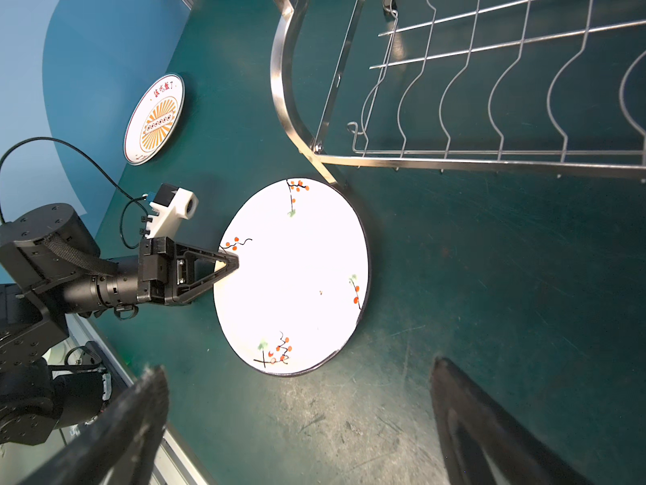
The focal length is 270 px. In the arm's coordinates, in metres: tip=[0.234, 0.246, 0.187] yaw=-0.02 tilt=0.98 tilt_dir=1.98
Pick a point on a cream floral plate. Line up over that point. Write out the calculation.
Cream floral plate: at (292, 277)
Going straight down, the gripper lands at: (395, 356)
Gap right in the image ≈ -0.095 m
Gap up in the image ≈ 0.073 m
Image right, in the arm's axes = (cos(yaw), sin(yaw)) = (cos(-0.02), sin(-0.02)) = (1.000, -0.020)
Image up, in the arm's axes = (-sin(yaw), cos(yaw)) = (0.020, 1.000)
Move = gap right · image right + gap up · image up = -0.095 · (1.000, -0.020) + 0.073 · (0.020, 1.000) = (-0.094, 0.075) m
Goal = tip + move = (0.234, 0.246) + (-0.094, 0.075) = (0.140, 0.321) m
Length of the move = √((-0.094)² + 0.075²) = 0.120 m
Lined up before the move (within 0.02 m)? 0.120 ≥ 0.02, so no
